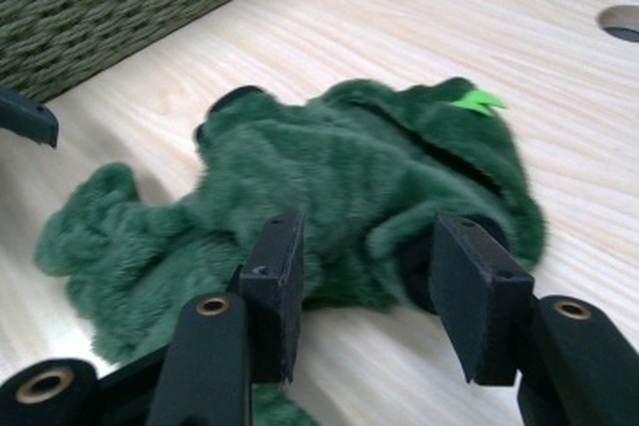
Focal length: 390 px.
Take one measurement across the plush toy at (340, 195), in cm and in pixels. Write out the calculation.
Physical size ≈ 23.9 cm
Opposite edges: (36, 252), (519, 162)
Apparent size = √((519 - 36)² + (252 - 162)²) = 491 px
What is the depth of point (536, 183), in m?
0.212
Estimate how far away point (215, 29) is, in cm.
32.3
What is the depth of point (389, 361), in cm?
16.9
